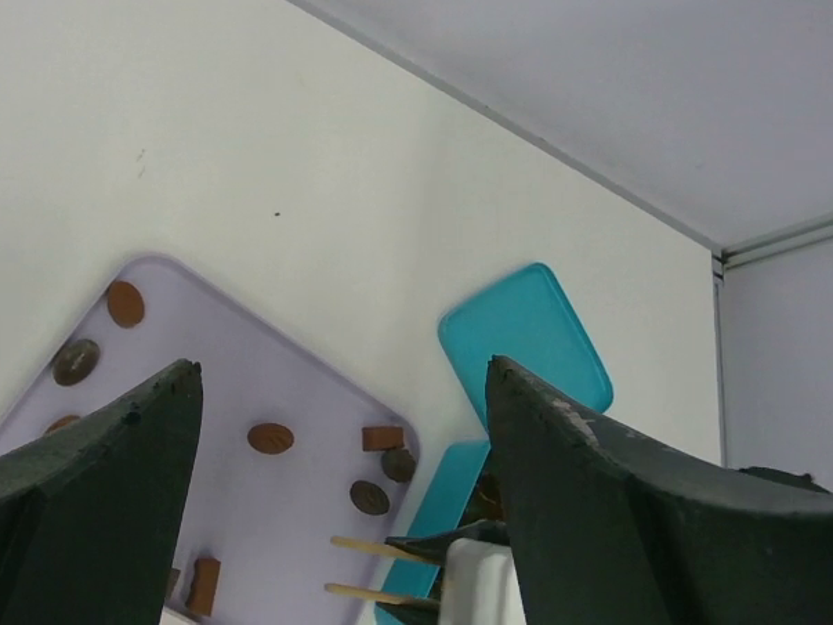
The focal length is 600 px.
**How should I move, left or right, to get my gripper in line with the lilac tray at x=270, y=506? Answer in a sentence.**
To reach the lilac tray at x=270, y=506, the hand has to go left.

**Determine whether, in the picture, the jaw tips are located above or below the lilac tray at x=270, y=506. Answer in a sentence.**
The jaw tips appear above the lilac tray at x=270, y=506 in the picture.

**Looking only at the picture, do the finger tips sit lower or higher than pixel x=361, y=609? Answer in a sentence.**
The finger tips are higher in the picture.

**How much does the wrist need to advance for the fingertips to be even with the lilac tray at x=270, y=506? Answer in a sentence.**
Looking down the gripper's axis, the fingertips are behind the lilac tray at x=270, y=506 by 91 mm.

